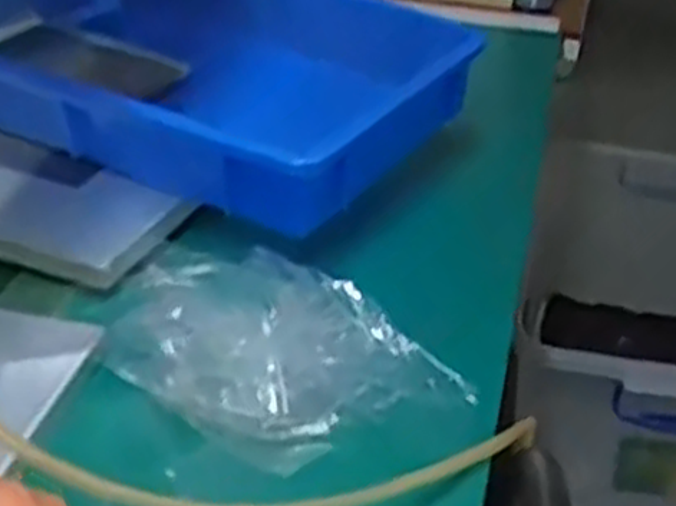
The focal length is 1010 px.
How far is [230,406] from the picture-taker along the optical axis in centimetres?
60.8

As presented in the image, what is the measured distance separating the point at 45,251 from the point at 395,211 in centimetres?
41.2

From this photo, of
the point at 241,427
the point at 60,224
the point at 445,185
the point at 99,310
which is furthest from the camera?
the point at 445,185

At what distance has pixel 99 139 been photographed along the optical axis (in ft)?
2.608

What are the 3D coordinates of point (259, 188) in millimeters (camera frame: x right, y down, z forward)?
(-54, -45, 705)

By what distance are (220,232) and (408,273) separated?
294mm

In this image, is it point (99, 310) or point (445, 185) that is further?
point (445, 185)

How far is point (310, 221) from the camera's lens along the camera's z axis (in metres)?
0.710

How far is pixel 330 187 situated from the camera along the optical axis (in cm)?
70.5

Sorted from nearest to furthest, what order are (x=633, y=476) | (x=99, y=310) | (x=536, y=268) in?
1. (x=99, y=310)
2. (x=633, y=476)
3. (x=536, y=268)

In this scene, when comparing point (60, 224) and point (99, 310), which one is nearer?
point (99, 310)

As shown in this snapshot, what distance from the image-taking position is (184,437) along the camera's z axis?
0.603 meters

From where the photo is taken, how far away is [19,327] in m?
0.641

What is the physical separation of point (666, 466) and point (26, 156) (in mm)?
951

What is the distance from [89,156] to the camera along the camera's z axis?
2.627ft

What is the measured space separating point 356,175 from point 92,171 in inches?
8.44

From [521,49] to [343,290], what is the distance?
1.800 ft

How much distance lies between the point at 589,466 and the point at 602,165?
0.632m

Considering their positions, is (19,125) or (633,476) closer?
(19,125)

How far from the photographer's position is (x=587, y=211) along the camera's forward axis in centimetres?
187.5

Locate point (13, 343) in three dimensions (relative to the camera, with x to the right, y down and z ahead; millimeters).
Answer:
(-195, 55, 631)

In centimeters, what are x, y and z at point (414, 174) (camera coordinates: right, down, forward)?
(7.9, -8.1, 103.3)
